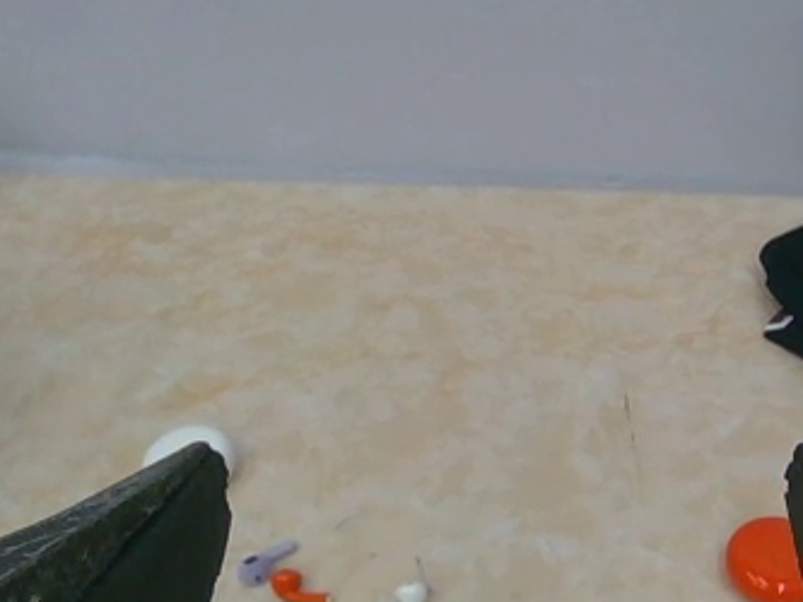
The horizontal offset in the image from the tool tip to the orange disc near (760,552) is 11.2 centimeters to the right.
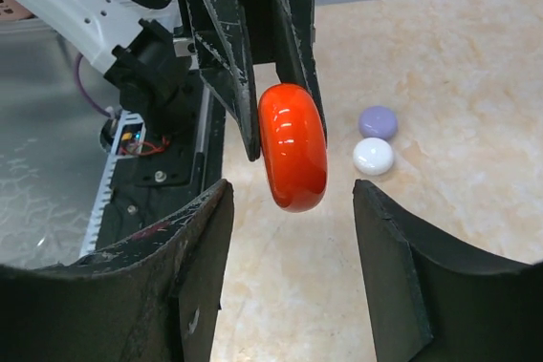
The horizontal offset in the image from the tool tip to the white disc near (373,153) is 8.4 centimeters to the right.
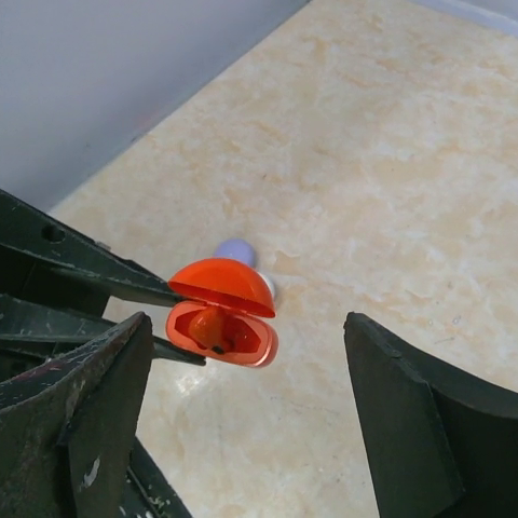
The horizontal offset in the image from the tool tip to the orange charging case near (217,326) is 1.5 centimeters to the left.
